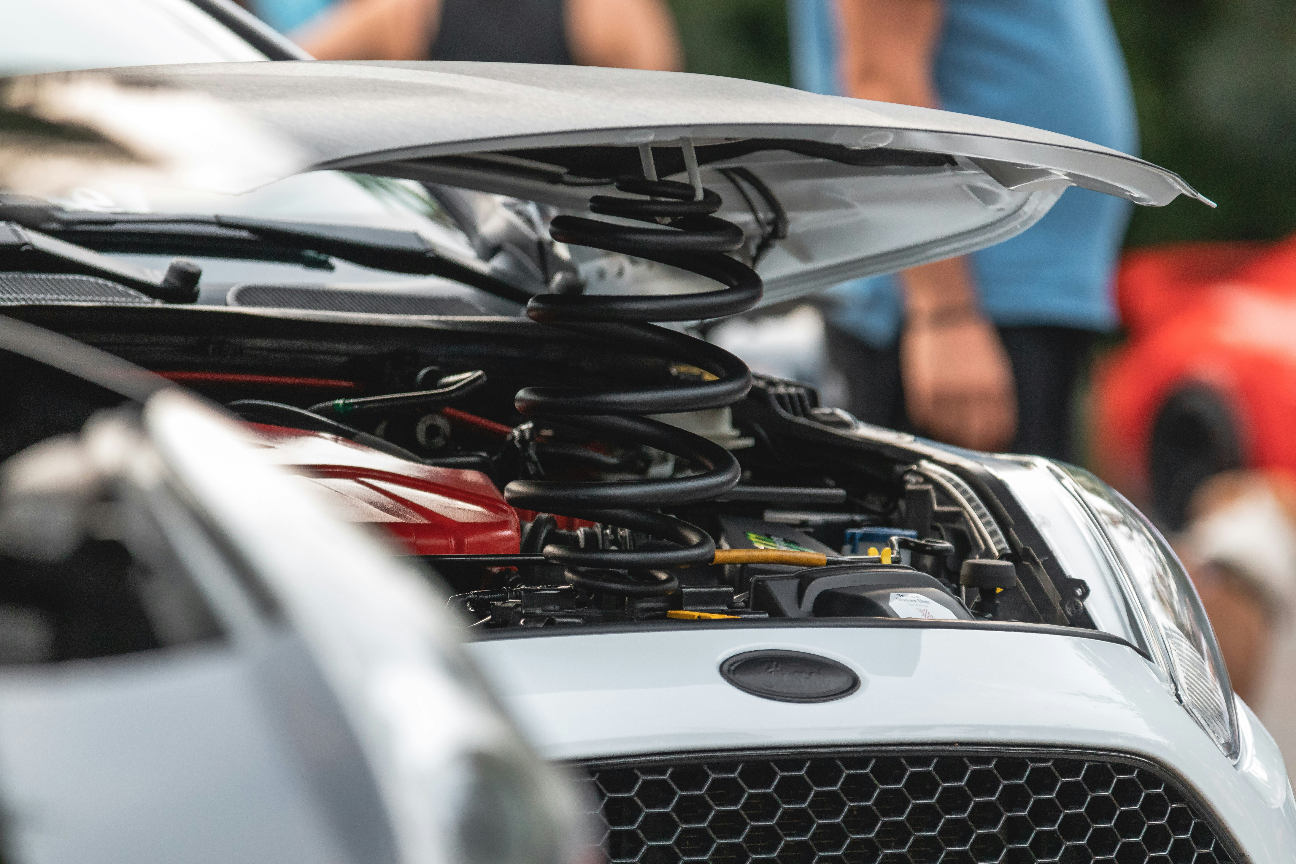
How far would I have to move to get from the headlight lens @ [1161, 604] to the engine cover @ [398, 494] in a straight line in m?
0.68
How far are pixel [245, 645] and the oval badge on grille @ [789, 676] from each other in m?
0.54
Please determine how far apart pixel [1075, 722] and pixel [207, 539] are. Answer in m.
0.74
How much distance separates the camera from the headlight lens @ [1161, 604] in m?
1.70
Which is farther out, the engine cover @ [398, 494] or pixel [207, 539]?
engine cover @ [398, 494]
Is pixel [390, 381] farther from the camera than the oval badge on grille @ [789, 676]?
yes
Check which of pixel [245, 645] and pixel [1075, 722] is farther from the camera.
pixel [1075, 722]
